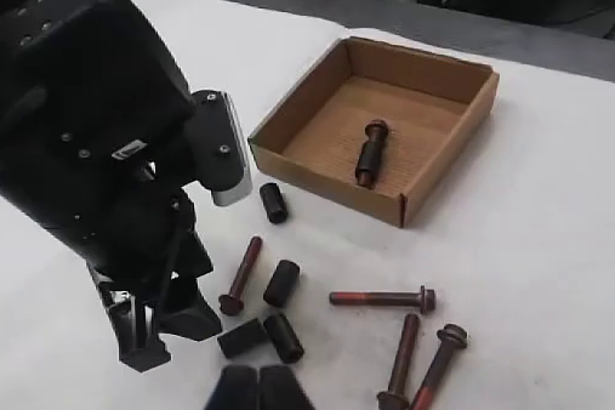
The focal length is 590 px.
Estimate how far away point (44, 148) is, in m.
0.257
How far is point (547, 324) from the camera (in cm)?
39.2
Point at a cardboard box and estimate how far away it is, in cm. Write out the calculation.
Location: (324, 181)
Edge pixels: (295, 87), (460, 154)
Apparent size = sqrt((460 - 295)^2 + (154 - 87)^2) = 178 px
Actual size: about 15.6 cm
Distance = focal length * actual size / apparent size = 590 * 15.6 / 178 = 51.7 cm
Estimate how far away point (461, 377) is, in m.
0.383
